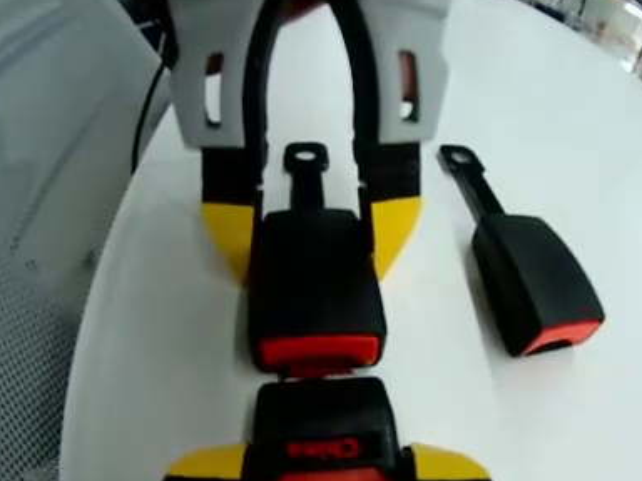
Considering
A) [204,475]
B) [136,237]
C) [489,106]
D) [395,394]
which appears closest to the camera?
[204,475]

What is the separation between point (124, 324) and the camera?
0.489ft

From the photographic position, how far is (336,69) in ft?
1.083

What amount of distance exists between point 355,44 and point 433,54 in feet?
0.089

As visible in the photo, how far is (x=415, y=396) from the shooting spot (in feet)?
0.433

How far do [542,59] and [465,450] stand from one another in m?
0.648

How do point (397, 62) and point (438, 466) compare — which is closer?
point (438, 466)

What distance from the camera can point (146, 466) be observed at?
10.8 centimetres

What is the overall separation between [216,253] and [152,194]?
7.1 cm

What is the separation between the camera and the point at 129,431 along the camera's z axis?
11.7cm

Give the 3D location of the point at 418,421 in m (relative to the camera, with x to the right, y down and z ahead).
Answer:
(0.040, 0.072, 0.125)

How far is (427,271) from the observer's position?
173 millimetres

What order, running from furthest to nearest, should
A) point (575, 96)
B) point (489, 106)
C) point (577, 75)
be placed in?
point (577, 75), point (575, 96), point (489, 106)

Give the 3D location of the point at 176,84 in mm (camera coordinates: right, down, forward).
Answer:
(-48, -54, 104)

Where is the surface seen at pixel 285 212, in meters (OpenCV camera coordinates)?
(-0.016, -0.013, 0.163)

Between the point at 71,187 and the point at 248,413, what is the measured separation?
0.191 metres

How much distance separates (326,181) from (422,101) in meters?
0.104

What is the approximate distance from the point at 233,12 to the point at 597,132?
16.79 inches

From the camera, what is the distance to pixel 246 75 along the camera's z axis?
107 mm

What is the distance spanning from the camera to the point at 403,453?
0.322ft

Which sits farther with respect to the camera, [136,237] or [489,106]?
[489,106]

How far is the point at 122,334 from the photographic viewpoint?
145 mm

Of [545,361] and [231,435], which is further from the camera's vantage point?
[545,361]
